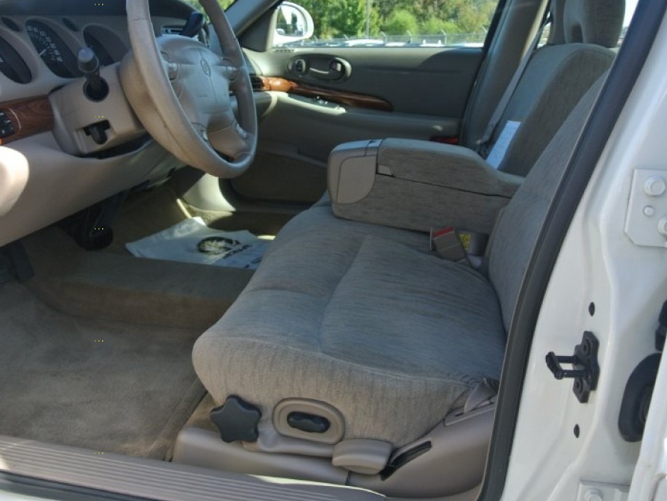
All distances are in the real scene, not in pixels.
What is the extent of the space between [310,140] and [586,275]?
7.40 ft

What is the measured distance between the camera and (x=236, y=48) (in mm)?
1876

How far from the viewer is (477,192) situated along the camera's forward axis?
188cm

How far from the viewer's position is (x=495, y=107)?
2695mm

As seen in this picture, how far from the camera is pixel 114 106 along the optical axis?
1468 mm

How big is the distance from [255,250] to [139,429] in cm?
106

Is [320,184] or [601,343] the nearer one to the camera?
[601,343]

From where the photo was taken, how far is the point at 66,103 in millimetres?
1501

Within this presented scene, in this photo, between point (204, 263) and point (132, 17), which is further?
point (204, 263)

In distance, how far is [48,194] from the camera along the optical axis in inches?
59.2

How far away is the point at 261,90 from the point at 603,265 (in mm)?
2329

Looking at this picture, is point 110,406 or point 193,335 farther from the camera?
point 193,335

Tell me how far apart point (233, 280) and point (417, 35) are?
4.43 ft

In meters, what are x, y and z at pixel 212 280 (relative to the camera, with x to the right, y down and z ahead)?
(-0.36, 0.09, 2.00)

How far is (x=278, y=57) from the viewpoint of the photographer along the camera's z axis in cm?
302

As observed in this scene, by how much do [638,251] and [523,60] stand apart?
1938 millimetres

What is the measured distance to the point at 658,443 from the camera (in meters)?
0.76

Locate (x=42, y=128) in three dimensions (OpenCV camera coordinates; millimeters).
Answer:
(-623, -261, 1457)

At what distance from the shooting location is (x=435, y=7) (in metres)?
1.82

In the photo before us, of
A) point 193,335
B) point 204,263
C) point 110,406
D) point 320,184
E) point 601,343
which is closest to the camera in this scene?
point 601,343

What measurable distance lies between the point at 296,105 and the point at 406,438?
6.72ft

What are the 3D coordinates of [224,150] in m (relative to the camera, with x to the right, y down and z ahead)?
(-0.29, -0.26, 1.80)

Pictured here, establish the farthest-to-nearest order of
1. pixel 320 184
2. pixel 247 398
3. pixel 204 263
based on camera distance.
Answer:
pixel 320 184, pixel 204 263, pixel 247 398
